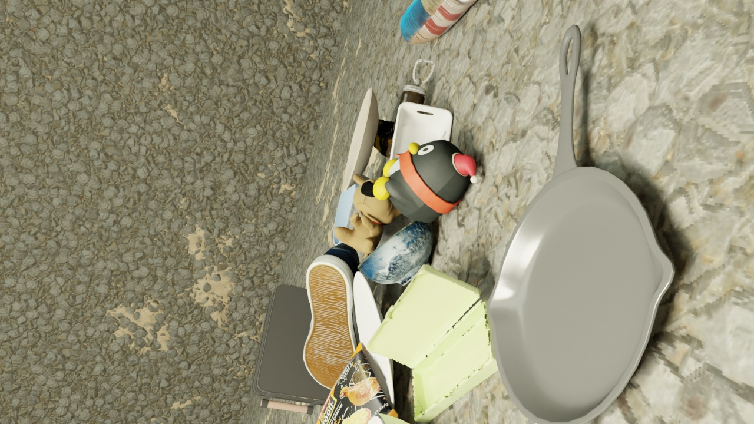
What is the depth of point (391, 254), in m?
0.708
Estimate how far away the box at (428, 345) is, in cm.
58.5
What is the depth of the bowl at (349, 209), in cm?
106.0
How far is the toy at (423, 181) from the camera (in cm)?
67.7
